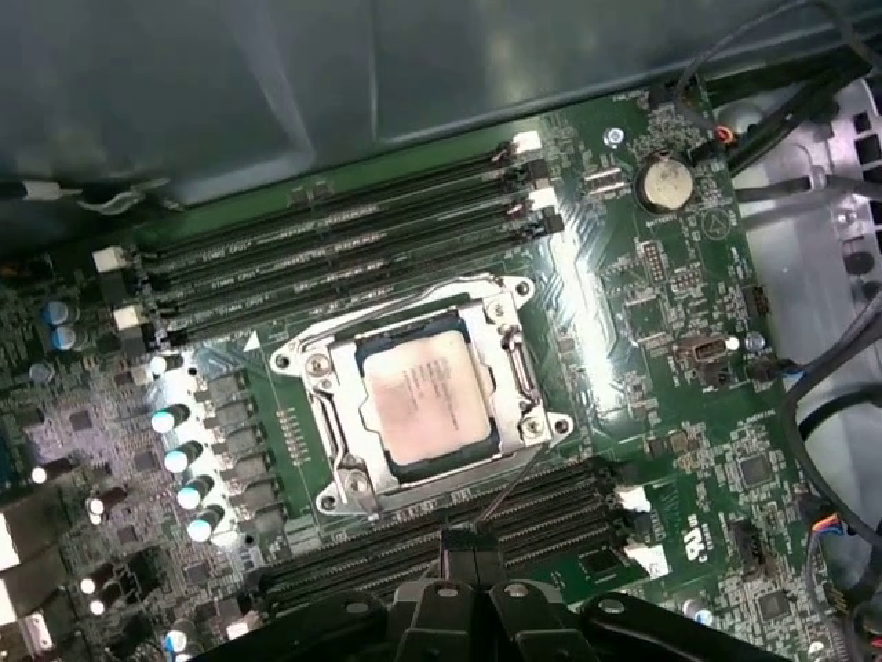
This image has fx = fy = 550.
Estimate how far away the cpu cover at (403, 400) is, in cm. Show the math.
Actual size ≈ 8.3 cm
Opposite edges: (318, 429), (529, 358)
Size in the image = √((529 − 318)² + (429 − 358)²) = 223 px
Depth = focal length × actual size ÷ size in the image = 550 × 8.3 ÷ 223 = 20.5 cm
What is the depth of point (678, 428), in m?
0.22
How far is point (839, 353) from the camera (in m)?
0.18
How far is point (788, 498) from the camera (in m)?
0.23
